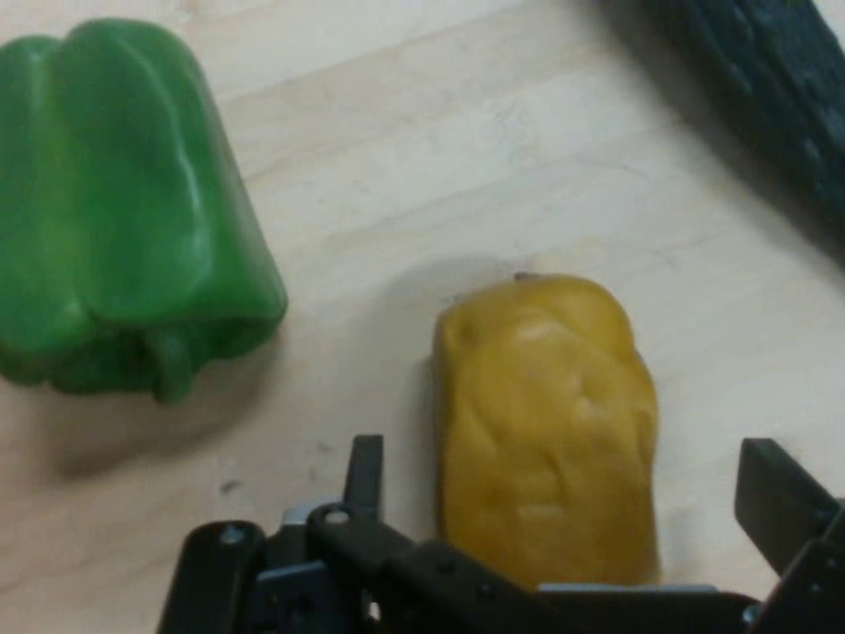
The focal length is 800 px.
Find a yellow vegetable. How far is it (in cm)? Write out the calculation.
Location: (547, 403)
Edges: (439, 435), (654, 428)
Size in pixels = √((654 − 439)² + (435 − 428)²) = 215 px
Physical size ≈ 5.3 cm
Depth = focal length × physical size / size in pixels = 800 × 5.3 / 215 = 19.7 cm
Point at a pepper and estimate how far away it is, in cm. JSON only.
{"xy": [139, 276], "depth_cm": 16.7}
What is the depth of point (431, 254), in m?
0.239
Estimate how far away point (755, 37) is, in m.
0.229
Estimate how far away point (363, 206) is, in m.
0.240
